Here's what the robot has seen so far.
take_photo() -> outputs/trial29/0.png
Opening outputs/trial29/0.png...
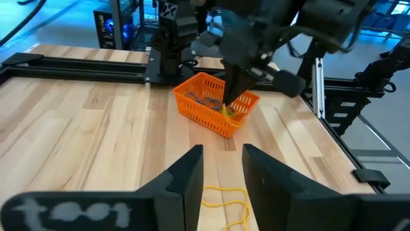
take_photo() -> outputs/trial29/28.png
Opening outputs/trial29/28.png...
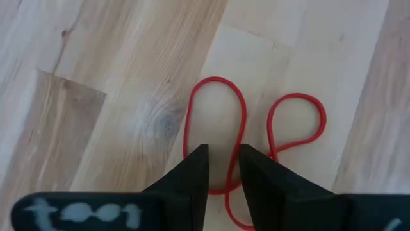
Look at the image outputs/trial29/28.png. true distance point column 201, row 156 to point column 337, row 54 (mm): 93
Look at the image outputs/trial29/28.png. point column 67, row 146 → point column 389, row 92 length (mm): 174
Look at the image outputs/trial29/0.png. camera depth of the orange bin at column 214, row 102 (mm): 486
